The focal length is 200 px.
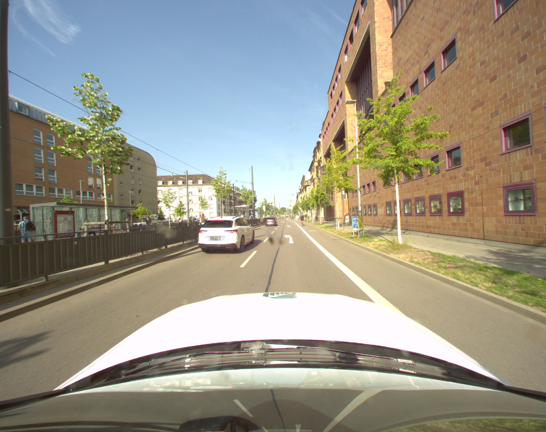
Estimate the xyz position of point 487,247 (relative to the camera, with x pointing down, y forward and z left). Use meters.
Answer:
(1.11, 7.13, -7.34)

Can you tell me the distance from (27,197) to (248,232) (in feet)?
128

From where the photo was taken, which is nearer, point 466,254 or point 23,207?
point 466,254

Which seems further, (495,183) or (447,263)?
(495,183)

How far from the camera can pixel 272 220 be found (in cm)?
3068

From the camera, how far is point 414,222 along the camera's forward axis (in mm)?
11873

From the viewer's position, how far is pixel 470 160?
7992mm

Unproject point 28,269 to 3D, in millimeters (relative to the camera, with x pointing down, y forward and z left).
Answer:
(1056, 4002, 4856)

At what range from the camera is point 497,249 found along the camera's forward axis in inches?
262

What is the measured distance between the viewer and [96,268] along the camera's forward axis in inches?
209

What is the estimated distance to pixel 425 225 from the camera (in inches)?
427

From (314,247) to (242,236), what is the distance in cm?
346

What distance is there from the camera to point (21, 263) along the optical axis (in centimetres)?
391

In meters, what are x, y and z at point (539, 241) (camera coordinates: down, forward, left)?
(0.76, 5.88, -7.57)

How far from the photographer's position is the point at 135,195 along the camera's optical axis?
160 feet

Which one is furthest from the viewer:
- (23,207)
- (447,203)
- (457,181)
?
(23,207)

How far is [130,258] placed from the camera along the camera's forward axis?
661cm

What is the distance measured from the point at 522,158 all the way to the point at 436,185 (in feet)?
12.2

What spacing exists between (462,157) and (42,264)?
13519mm

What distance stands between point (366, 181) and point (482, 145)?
1148 cm

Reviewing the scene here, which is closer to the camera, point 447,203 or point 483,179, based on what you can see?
point 483,179

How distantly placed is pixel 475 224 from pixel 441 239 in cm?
173

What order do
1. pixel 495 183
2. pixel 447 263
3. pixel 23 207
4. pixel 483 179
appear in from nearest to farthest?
pixel 447 263 < pixel 495 183 < pixel 483 179 < pixel 23 207
